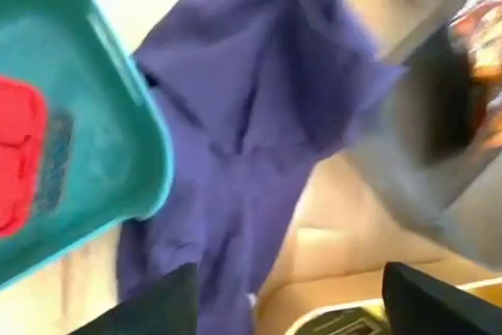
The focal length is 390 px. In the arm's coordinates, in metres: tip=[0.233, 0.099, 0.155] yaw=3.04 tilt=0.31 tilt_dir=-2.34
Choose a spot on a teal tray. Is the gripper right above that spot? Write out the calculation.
Teal tray: pixel (42, 41)
Going straight down, the gripper lands at: (229, 222)
Error right in the picture ≈ -0.106 m
Error up in the picture ≈ 0.107 m
Picture right, in the arm's axes = (cos(yaw), sin(yaw)) = (cos(3.04), sin(3.04)) = (-0.995, 0.101)
Picture up, in the arm's axes = (-sin(yaw), cos(yaw)) = (-0.101, -0.995)
Move = error right × picture right + error up × picture up = -0.106 × (-0.995, 0.101) + 0.107 × (-0.101, -0.995) = (0.095, -0.117) m
New position = tip + move = (0.233, 0.099) + (0.095, -0.117) = (0.328, -0.018) m
Distance to move = √(0.095² + (-0.117)²) = 0.151 m
Lined up (within 0.02 m)? 0.151 ≥ 0.02, so no
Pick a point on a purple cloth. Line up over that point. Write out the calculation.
Purple cloth: pixel (270, 78)
Going straight down, the gripper lands at: (229, 222)
Error right in the picture ≈ 0.020 m
Error up in the picture ≈ 0.080 m
Picture right, in the arm's axes = (cos(yaw), sin(yaw)) = (cos(3.04), sin(3.04)) = (-0.995, 0.101)
Picture up, in the arm's axes = (-sin(yaw), cos(yaw)) = (-0.101, -0.995)
Move = error right × picture right + error up × picture up = 0.020 × (-0.995, 0.101) + 0.080 × (-0.101, -0.995) = (-0.028, -0.078) m
New position = tip + move = (0.233, 0.099) + (-0.028, -0.078) = (0.205, 0.021) m
Distance to move = √((-0.028)² + (-0.078)²) = 0.083 m
Lined up already (within 0.02 m)? 0.083 ≥ 0.02, so no
